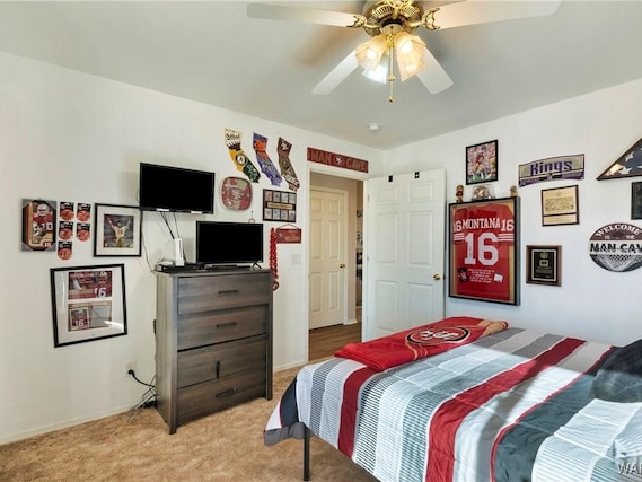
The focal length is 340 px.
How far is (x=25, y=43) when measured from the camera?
6.48 feet

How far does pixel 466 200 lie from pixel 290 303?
1.99m

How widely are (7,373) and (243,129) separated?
237 centimetres

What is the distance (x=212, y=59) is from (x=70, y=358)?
2.15 metres

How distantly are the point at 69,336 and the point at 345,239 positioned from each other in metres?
3.82

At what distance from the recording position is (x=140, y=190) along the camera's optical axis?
2299 mm

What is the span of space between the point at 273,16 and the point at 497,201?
99.6 inches

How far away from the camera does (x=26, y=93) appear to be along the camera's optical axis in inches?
83.7

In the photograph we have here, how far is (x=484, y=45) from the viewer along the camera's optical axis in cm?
196

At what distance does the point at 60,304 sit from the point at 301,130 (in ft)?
8.04

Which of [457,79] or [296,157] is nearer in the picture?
[457,79]

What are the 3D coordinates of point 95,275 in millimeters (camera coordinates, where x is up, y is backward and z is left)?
(-240, -2338, 1548)

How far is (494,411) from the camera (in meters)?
1.14

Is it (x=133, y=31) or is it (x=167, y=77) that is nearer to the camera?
(x=133, y=31)

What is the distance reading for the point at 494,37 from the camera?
188cm

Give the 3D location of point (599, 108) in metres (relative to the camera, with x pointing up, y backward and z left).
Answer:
(0.98, -2.55, -2.07)

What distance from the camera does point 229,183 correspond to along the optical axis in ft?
9.62

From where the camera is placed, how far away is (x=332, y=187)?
519 centimetres

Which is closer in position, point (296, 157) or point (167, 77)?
point (167, 77)

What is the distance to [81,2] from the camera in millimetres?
1637

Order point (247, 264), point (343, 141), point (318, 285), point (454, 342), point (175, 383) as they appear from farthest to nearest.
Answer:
1. point (318, 285)
2. point (343, 141)
3. point (247, 264)
4. point (175, 383)
5. point (454, 342)

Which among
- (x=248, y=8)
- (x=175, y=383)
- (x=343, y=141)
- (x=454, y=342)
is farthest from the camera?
(x=343, y=141)

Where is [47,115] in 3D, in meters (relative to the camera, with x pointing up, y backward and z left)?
(0.81, -2.19, 1.76)
